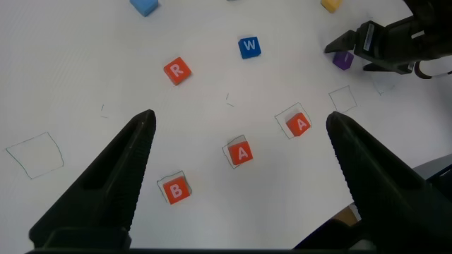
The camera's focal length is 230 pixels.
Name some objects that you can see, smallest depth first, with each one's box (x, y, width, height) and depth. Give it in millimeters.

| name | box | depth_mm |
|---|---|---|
| red letter block | [163, 176, 27, 29] | 320 |
| red letter block | [164, 57, 27, 28] | 336 |
| red letter block | [228, 141, 25, 24] | 351 |
| blue letter block | [239, 37, 22, 22] | 371 |
| red letter block | [287, 113, 24, 23] | 383 |

